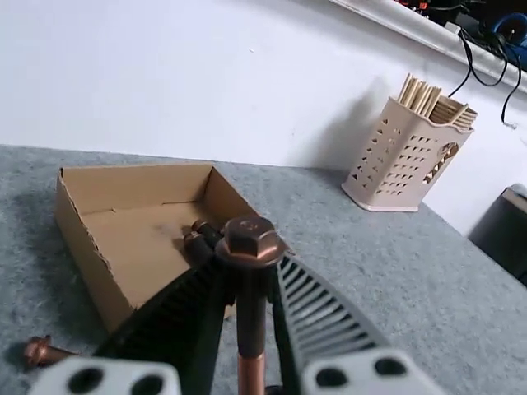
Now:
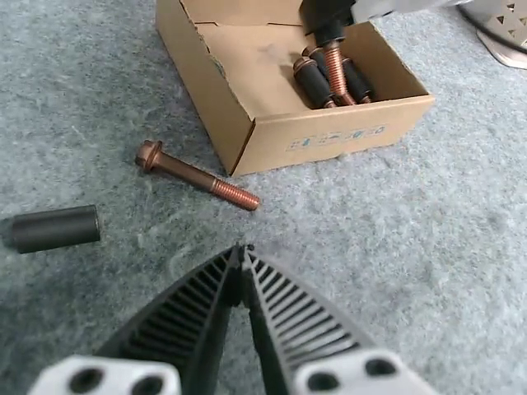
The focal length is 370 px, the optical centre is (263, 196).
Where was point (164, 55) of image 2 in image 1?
[61, 245]
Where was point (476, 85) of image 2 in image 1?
[346, 232]
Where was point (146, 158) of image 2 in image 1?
[31, 355]
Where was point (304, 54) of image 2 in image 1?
[193, 228]
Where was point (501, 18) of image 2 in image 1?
[354, 175]
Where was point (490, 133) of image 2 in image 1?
[361, 272]
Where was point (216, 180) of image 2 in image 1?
hidden
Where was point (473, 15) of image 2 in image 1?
[338, 172]
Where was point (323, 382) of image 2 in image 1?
on the gripper
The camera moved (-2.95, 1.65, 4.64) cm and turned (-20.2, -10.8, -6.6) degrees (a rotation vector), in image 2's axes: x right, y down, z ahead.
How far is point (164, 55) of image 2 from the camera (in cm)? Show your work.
Same point in image 1: (61, 245)
Lens distortion: small
Corrected for the turn = (61, 245) rotated by (20.2, 10.8, 6.6) degrees = (144, 95)
Parallax in y = 95 - 55 = 40 px
Pixels from centre = 95 - 196 = -101 px
Depth = (focal length × move down - pixels from centre × move ahead) / parallax = (370 × 1.65 - (-101) × 4.64) / 40 = (610.5 - (-468.64)) / 40 = 1079.14 / 40 = 27.0 cm
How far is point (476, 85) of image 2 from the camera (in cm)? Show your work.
Same point in image 1: (346, 232)
Lens distortion: small
Corrected for the turn = (346, 232) rotated by (20.2, 10.8, 6.6) degrees = (430, 112)
Parallax in x = 430 - 476 = -46 px
Pixels from centre = 430 - 263 = 167 px
Depth = (focal length × move right - pixels from centre × move ahead) / parallax = (370 × (-2.95) - 167 × 4.64) / (-46) = (-1091.5 - 774.88) / (-46) = -1866.38 / (-46) = 40.6 cm
